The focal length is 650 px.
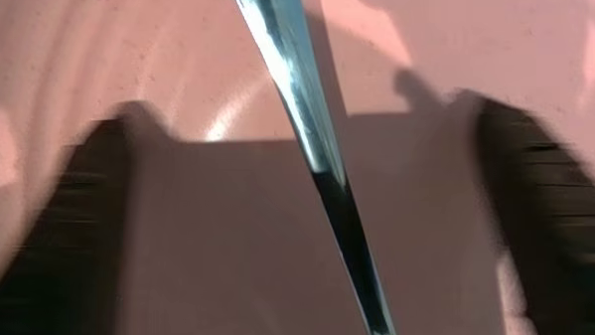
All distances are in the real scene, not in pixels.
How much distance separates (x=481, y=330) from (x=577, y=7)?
6.8 centimetres

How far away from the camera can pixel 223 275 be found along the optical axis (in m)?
0.13

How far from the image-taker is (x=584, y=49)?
0.13m

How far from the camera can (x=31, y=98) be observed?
12.0cm

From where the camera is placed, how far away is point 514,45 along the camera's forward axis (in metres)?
0.13

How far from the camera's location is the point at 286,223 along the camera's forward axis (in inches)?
5.21

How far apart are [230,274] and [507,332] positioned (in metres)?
0.06

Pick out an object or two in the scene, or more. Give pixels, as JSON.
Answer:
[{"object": "spoon", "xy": [300, 98]}]

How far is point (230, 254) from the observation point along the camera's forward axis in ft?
0.43

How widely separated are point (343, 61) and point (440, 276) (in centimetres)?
4.9

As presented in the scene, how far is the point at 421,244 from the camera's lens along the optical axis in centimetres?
13.6

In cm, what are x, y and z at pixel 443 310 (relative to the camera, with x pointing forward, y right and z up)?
(13.7, 3.0, -3.0)

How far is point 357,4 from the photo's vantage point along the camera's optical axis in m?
0.13

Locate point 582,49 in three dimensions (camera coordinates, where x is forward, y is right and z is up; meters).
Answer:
(0.132, 0.056, 0.023)

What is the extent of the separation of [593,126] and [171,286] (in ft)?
0.30
